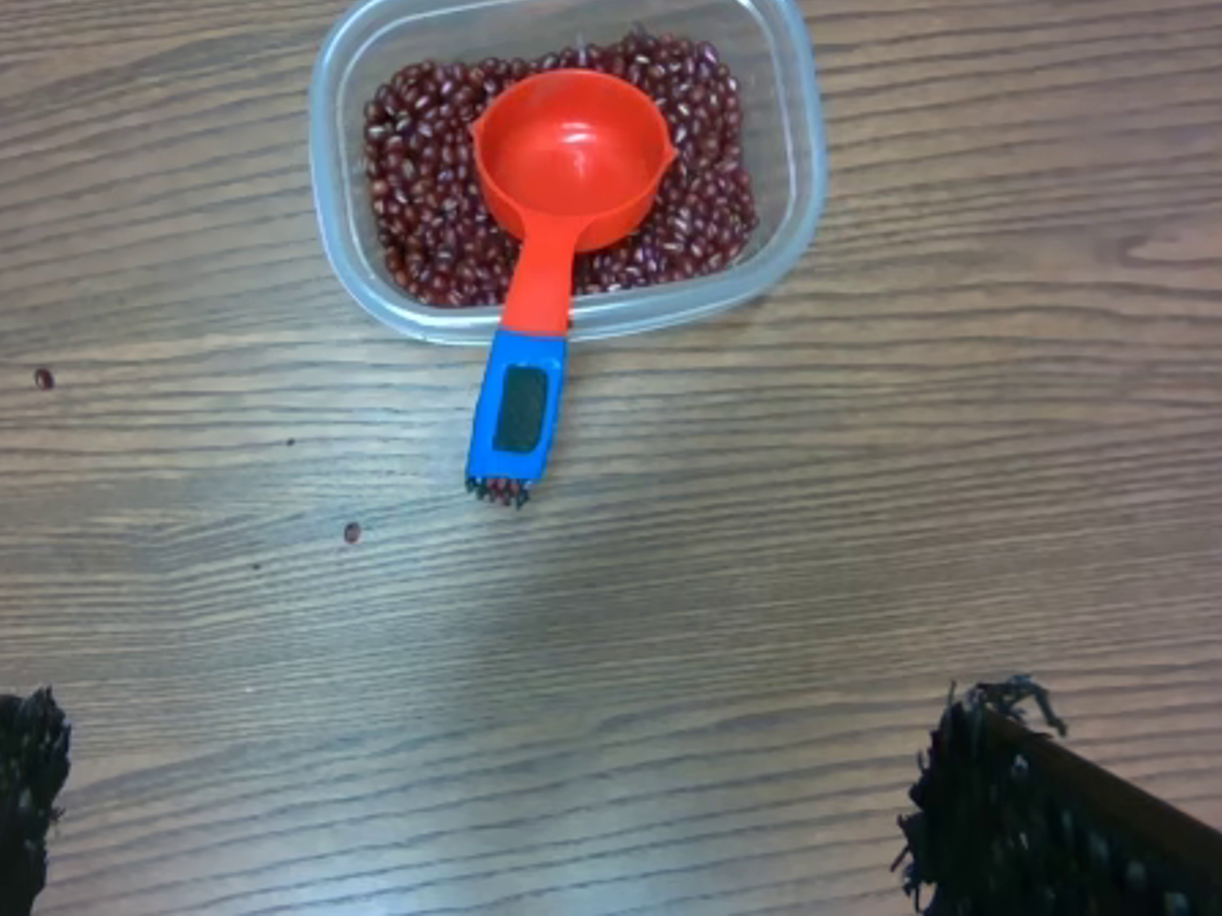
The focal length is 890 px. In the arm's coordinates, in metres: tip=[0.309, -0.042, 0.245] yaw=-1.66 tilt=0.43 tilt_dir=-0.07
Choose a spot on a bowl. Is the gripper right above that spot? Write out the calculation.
Bowl: pixel (523, 4)
Going straight down, the gripper lands at: (509, 508)
Offset right in the picture ≈ 0.005 m
Offset up in the picture ≈ 0.170 m
Picture right, in the arm's axes = (cos(yaw), sin(yaw)) = (cos(-1.66), sin(-1.66)) = (-0.089, -0.996)
Picture up, in the arm's axes = (-sin(yaw), cos(yaw)) = (0.996, -0.089)
Move = offset right * picture right + offset up * picture up = 0.005 * (-0.089, -0.996) + 0.170 * (0.996, -0.089) = (0.169, -0.020) m
Goal = tip + move = (0.309, -0.042) + (0.169, -0.020) = (0.478, -0.062) m
Length of the move = sqrt(0.169^2 + (-0.020)^2) = 0.170 m
Lined up (within 0.02 m)? 0.170 >= 0.02, so no
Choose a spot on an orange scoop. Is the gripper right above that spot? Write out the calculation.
Orange scoop: pixel (572, 140)
Going straight down, the gripper lands at: (509, 508)
Offset right in the picture ≈ 0.022 m
Offset up in the picture ≈ 0.134 m
Picture right, in the arm's axes = (cos(yaw), sin(yaw)) = (cos(-1.66), sin(-1.66)) = (-0.089, -0.996)
Picture up, in the arm's axes = (-sin(yaw), cos(yaw)) = (0.996, -0.089)
Move = offset right * picture right + offset up * picture up = 0.022 * (-0.089, -0.996) + 0.134 * (0.996, -0.089) = (0.132, -0.034) m
Goal = tip + move = (0.309, -0.042) + (0.132, -0.034) = (0.441, -0.076) m
Length of the move = sqrt(0.132^2 + (-0.034)^2) = 0.136 m
Lined up (within 0.02 m)? 0.136 >= 0.02, so no
